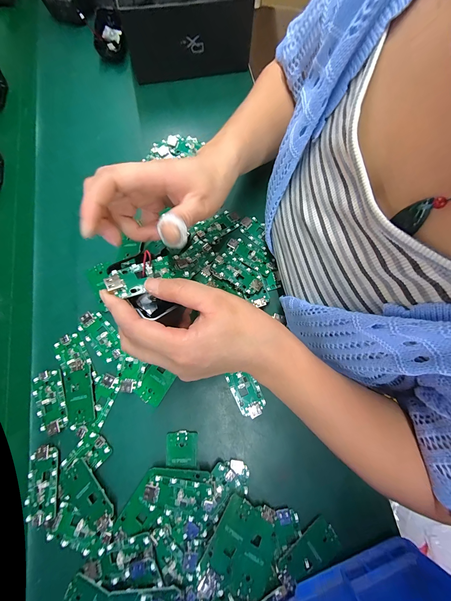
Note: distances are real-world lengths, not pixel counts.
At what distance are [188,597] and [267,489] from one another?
0.106 metres

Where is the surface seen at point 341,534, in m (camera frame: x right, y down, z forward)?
(0.110, 0.223, 0.237)

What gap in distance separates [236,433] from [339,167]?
10.26 inches

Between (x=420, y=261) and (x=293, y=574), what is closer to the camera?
(x=420, y=261)

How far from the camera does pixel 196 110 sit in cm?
41.7

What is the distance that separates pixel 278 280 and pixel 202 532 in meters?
0.269

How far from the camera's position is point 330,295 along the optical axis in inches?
8.27

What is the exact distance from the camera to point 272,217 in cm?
27.0

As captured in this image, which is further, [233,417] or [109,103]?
[109,103]

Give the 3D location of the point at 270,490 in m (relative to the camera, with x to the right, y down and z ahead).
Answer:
(0.045, 0.190, 0.251)

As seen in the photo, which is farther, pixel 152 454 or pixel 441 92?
pixel 152 454

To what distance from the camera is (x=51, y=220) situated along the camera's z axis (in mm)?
360

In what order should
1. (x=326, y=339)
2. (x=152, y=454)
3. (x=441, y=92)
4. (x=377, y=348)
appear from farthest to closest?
(x=152, y=454)
(x=326, y=339)
(x=377, y=348)
(x=441, y=92)

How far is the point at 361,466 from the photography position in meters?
0.206

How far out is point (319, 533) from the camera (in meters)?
0.237

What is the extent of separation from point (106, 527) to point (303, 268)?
0.302 meters

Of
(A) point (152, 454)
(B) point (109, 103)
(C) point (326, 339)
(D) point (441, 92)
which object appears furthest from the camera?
(B) point (109, 103)

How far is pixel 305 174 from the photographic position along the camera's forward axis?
0.731 ft

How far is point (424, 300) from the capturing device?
0.491 feet

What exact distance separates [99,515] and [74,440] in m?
0.072

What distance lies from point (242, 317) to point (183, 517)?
206mm

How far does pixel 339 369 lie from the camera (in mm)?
235

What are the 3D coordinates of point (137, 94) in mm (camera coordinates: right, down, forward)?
(-142, -332, 402)
